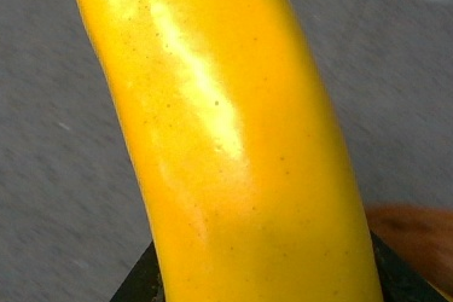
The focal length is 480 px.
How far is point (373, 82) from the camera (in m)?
0.331
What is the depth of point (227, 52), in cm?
7.0
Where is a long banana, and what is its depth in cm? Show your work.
Location: (234, 141)
Edge pixels: (128, 148), (328, 100)
Span in the image = √((328 - 128)² + (148 - 100)²) = 206 px
Real span ≈ 3.2 cm
Distance from the camera = focal length · real span / span in the image = 480 · 3.2 / 206 = 7.5 cm
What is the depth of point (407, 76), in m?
0.332
